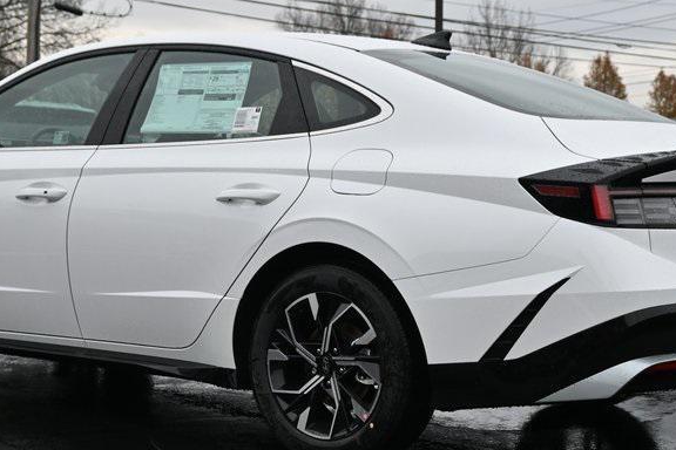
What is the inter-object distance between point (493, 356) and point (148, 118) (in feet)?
6.31

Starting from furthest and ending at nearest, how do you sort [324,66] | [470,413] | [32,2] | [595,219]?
[32,2]
[470,413]
[324,66]
[595,219]

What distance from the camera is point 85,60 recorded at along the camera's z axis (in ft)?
19.5

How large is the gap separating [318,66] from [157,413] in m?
1.79

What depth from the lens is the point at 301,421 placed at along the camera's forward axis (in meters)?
4.93

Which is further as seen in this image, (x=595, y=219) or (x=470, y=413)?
(x=470, y=413)

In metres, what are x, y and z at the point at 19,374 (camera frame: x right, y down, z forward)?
(-1.67, 0.78, 7.02)

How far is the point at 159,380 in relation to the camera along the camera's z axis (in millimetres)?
6848

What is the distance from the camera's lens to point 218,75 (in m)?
5.48

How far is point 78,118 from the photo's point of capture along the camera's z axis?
5835 mm

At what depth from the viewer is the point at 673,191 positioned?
4504 mm

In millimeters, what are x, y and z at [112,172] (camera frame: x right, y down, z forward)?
(-921, -213, 5499)

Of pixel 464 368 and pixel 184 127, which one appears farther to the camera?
pixel 184 127

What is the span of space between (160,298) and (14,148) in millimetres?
1221

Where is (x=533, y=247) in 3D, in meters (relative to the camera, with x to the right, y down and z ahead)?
(0.63, 0.07, 4.39)

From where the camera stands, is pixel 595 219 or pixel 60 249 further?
pixel 60 249

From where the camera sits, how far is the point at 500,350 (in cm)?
447

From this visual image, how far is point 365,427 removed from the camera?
4.73 meters

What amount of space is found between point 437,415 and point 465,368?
1.59 meters

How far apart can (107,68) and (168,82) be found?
382mm

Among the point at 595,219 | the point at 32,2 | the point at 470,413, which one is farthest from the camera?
the point at 32,2

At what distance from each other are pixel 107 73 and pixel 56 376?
1882 millimetres

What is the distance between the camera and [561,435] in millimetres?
5661
